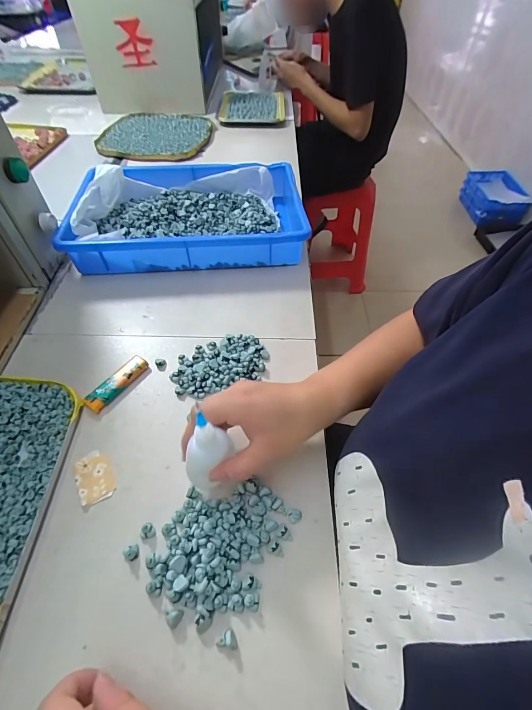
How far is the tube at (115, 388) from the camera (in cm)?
38.6
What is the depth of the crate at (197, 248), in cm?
56.1
